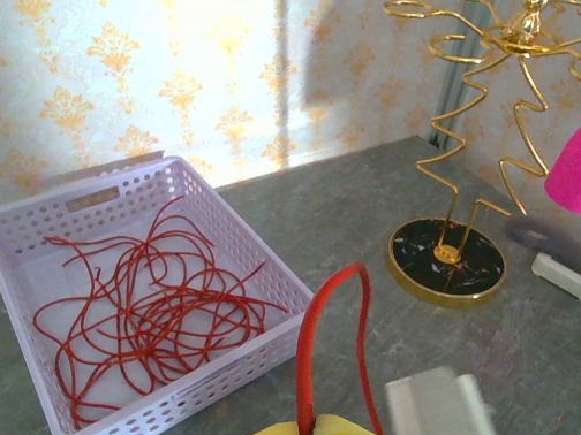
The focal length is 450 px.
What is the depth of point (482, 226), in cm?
68.4
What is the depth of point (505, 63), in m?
0.733
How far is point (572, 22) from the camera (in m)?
0.626
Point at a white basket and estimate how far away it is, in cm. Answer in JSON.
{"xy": [32, 280], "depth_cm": 55.0}
